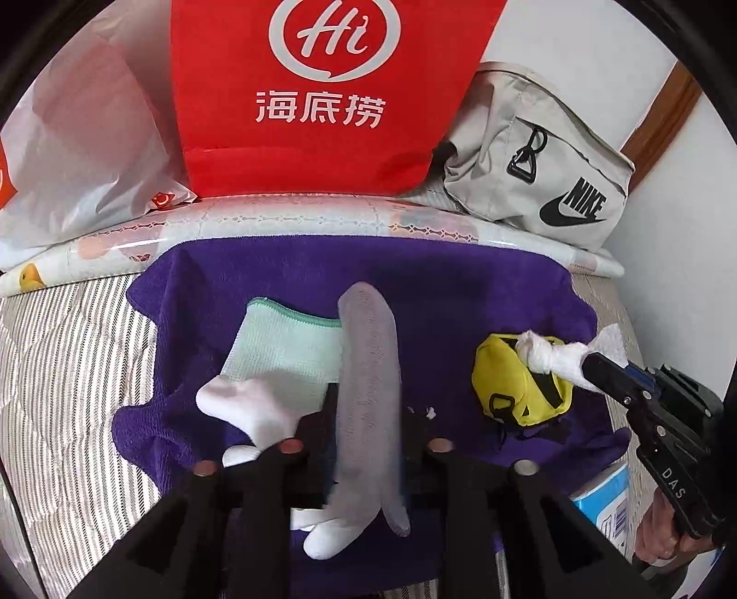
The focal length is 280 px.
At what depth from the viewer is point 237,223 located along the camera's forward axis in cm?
16.5

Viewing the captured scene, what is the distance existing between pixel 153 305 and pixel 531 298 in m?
0.301

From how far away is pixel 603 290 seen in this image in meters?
0.333

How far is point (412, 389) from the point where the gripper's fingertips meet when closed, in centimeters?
5.9

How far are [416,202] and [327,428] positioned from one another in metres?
0.255

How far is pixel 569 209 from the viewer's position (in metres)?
0.246

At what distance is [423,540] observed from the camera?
0.130 metres

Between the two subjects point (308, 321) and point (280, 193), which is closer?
point (308, 321)

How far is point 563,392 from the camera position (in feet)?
0.611

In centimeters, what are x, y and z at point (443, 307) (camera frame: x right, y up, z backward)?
(6.2, 0.9, -21.3)

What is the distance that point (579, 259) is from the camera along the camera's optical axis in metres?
0.280

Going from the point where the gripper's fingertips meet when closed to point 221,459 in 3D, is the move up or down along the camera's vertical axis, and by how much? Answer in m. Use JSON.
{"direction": "down", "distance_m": 0.039}

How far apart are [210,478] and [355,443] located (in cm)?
4.9

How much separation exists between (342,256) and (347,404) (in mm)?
111

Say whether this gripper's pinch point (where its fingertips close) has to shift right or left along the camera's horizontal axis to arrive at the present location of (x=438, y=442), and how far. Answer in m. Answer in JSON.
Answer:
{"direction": "right", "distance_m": 0.025}

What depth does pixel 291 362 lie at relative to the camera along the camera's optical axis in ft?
0.491

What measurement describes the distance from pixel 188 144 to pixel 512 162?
293 millimetres

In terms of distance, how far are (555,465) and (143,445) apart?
281 millimetres

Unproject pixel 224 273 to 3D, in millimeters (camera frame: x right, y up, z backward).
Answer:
(-86, 28, -158)

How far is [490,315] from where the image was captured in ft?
0.728

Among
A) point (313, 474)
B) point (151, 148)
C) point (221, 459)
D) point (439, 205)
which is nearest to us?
point (313, 474)

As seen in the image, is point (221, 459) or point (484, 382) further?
point (484, 382)

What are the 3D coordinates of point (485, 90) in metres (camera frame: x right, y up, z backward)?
(0.117, 0.219, -0.185)

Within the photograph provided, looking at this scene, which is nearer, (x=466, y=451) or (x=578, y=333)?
(x=466, y=451)

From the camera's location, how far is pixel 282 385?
0.138m

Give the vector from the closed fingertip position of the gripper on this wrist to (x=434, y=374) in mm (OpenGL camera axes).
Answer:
(49, -3, -57)

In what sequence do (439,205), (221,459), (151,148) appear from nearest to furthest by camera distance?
(221,459), (151,148), (439,205)
